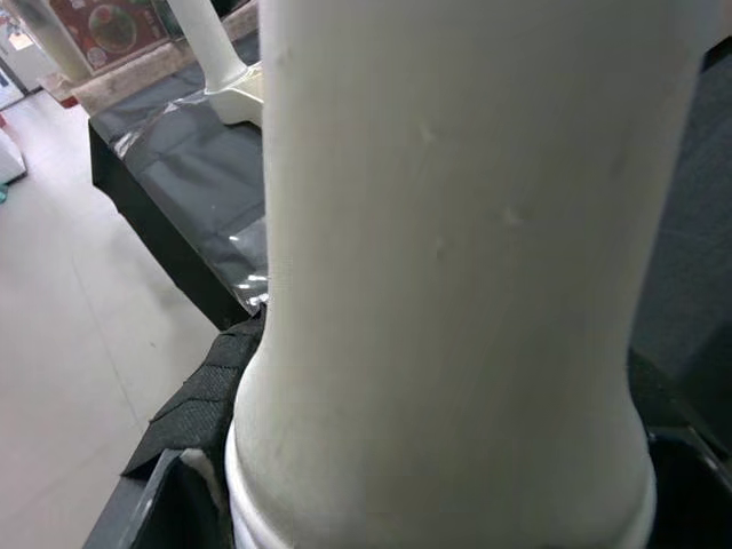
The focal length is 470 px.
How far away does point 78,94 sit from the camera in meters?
0.973

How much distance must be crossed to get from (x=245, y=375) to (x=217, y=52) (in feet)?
1.562

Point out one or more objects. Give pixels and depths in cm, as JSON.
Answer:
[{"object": "leg", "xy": [458, 263], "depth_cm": 5.4}]

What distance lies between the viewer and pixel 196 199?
377 mm

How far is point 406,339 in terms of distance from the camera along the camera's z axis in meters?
0.056

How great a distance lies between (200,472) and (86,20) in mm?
1201

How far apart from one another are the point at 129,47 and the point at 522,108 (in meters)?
1.218

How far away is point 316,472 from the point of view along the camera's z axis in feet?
0.193

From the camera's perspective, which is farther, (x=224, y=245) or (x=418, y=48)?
(x=224, y=245)

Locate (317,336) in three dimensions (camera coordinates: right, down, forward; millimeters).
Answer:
(-7, 8, 60)

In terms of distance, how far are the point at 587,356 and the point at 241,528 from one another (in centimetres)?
5.0

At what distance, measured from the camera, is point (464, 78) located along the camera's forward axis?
0.051 meters

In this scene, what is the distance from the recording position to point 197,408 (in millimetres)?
69

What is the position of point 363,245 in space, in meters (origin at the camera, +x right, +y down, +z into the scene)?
(-0.001, -0.003, 0.056)

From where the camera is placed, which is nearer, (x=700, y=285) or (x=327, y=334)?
(x=327, y=334)

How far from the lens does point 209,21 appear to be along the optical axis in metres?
0.450

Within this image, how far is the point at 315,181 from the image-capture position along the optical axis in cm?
6.1

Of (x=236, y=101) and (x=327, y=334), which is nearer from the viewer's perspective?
(x=327, y=334)
